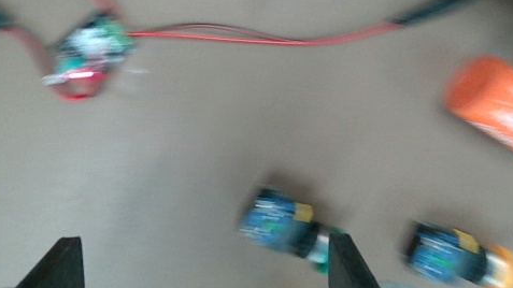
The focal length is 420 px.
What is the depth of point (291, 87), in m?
0.312
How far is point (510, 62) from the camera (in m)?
0.306
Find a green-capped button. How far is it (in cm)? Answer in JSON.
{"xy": [285, 225], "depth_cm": 31.0}
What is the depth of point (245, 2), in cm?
29.6
